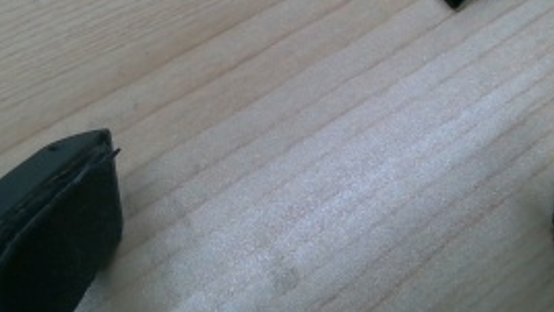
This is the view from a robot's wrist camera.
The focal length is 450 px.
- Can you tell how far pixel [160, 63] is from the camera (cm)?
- About 11.8 centimeters.
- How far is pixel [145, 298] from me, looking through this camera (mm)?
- About 98 millimeters.
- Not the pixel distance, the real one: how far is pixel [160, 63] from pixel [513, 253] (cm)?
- About 9.6 centimeters.
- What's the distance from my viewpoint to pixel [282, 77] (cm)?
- About 11.5 centimeters.
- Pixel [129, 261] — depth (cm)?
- About 10.0 centimeters.
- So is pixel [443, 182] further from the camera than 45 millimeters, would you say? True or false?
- True.
